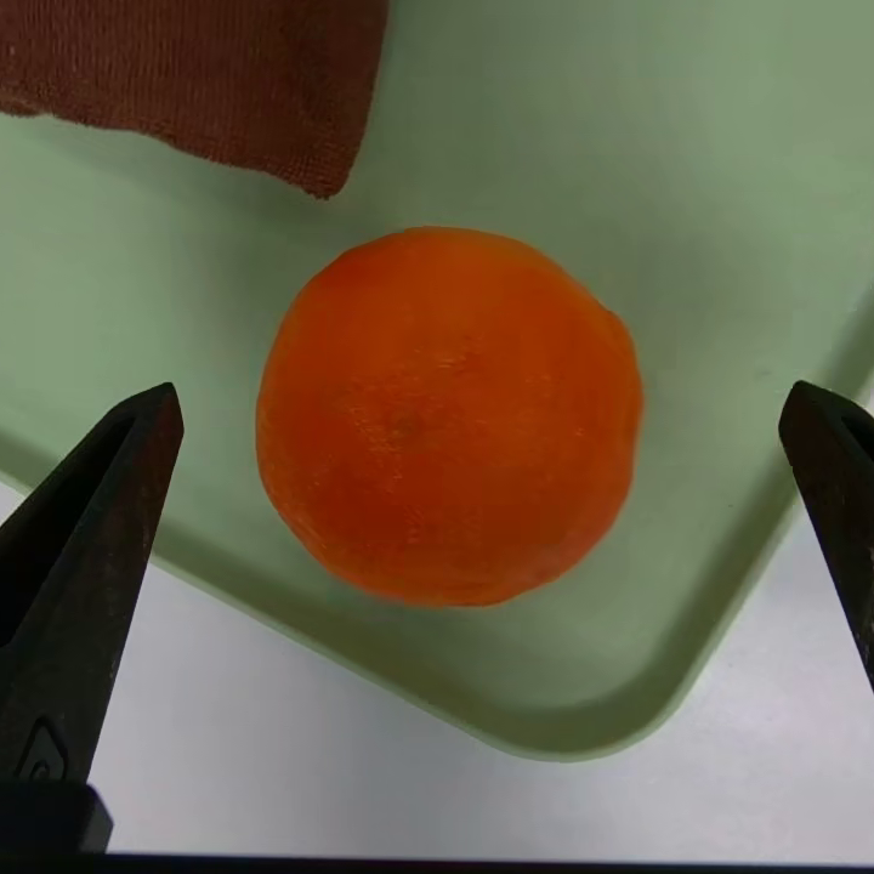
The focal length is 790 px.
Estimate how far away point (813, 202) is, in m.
0.18
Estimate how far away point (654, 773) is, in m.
0.20
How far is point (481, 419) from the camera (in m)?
0.12
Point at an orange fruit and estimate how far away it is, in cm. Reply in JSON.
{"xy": [449, 415], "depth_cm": 12.5}
